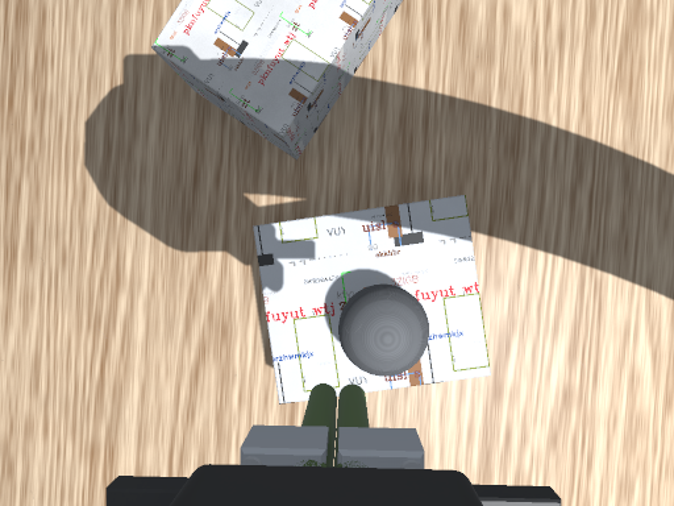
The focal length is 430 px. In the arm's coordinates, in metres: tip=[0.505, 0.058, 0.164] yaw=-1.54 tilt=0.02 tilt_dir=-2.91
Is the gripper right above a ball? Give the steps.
Ball: at (383, 330)
Going straight down, the gripper lands at: (341, 341)
Gap right in the image ≈ 0.023 m
Gap up in the image ≈ 0.011 m
Image right, in the arm's axes = (cos(yaw), sin(yaw)) = (cos(-1.54), sin(-1.54)) = (0.031, -1.000)
Image up, in the arm's axes = (-sin(yaw), cos(yaw)) = (1.000, 0.031)
Move = gap right × image right + gap up × image up = 0.023 × (0.031, -1.000) + 0.011 × (1.000, 0.031) = (0.012, -0.023) m
Target = tip + move = (0.505, 0.058) + (0.012, -0.023) = (0.517, 0.035) m
Distance to move = √(0.012² + (-0.023)²) = 0.026 m
Lined up (within 0.02 m)? 0.026 ≥ 0.02, so no
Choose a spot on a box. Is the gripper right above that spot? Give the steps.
Box: at (358, 258)
Going straight down, the gripper lands at: (341, 341)
Gap right in the image ≈ 0.011 m
Gap up in the image ≈ 0.050 m
Image right, in the arm's axes = (cos(yaw), sin(yaw)) = (cos(-1.54), sin(-1.54)) = (0.031, -1.000)
Image up, in the arm's axes = (-sin(yaw), cos(yaw)) = (1.000, 0.031)
Move = gap right × image right + gap up × image up = 0.011 × (0.031, -1.000) + 0.050 × (1.000, 0.031) = (0.050, -0.009) m
Target = tip + move = (0.505, 0.058) + (0.050, -0.009) = (0.555, 0.049) m
Distance to move = √(0.050² + (-0.009)²) = 0.051 m
Lined up (within 0.02 m)? 0.051 ≥ 0.02, so no
